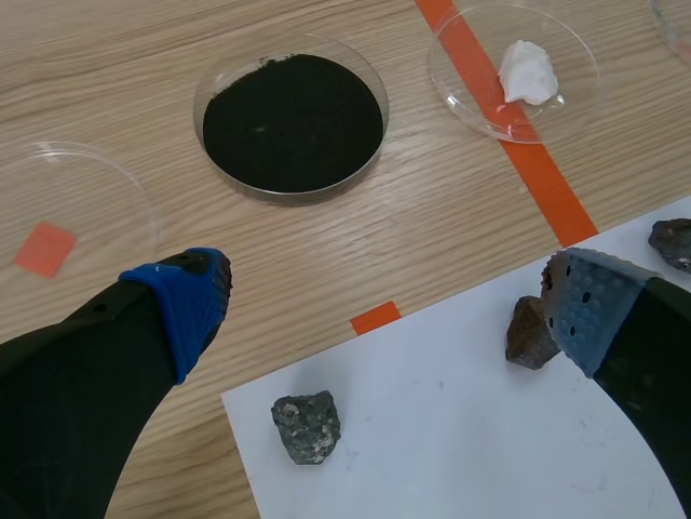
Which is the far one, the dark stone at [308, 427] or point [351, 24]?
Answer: point [351, 24]
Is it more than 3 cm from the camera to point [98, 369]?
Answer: yes
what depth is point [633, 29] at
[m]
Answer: around 0.234 m
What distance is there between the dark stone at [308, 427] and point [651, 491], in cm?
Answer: around 13.2 cm
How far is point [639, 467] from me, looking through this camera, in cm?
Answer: around 16.1 cm
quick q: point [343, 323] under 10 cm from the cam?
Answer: no
